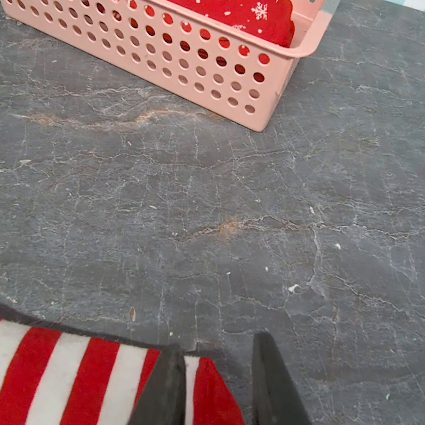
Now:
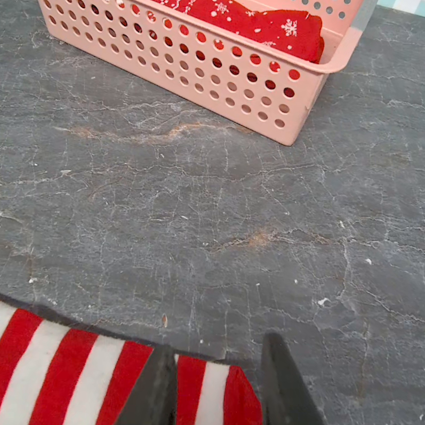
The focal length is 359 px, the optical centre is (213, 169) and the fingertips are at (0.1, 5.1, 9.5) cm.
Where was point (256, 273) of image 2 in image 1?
[226, 262]
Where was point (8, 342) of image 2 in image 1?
out of view
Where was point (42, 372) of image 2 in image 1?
[0, 375]
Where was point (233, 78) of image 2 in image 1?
[202, 62]
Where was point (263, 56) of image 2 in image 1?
[233, 40]
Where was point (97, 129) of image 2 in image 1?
[59, 116]
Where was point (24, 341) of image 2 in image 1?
out of view
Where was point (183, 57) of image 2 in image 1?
[150, 40]
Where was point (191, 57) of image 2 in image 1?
[158, 40]
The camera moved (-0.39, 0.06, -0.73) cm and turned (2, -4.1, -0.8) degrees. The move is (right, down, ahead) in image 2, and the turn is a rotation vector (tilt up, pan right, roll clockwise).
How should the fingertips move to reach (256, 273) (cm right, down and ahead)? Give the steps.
Same point in image 1: (226, 262)
Lens distortion: small
With the camera's turn undone = (226, 262) rotated by (-2, 4.1, 0.8) degrees = (251, 276)
Shift in x = 251 - 256 = -5 px, too small to triangulate
Depth by eye: about 24.1 cm
Right of the camera: about 2.9 cm
Down from the camera: about 6.5 cm
From the fingertips = (right, down, depth) - fingertips = (2.9, 6.5, 24.1) - (0.1, 5.1, 9.5) = (2.8, 1.4, 14.6) cm
Between the fingers? no
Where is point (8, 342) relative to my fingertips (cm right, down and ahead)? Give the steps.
Same point in image 1: out of view, so can't triangulate
Depth by eye: about 19.6 cm
Right of the camera: about -11.2 cm
Down from the camera: about 8.8 cm
From the fingertips = (right, down, depth) - fingertips = (-11.2, 8.8, 19.6) - (0.1, 5.1, 9.5) = (-11.3, 3.7, 10.1) cm
Between the fingers? no
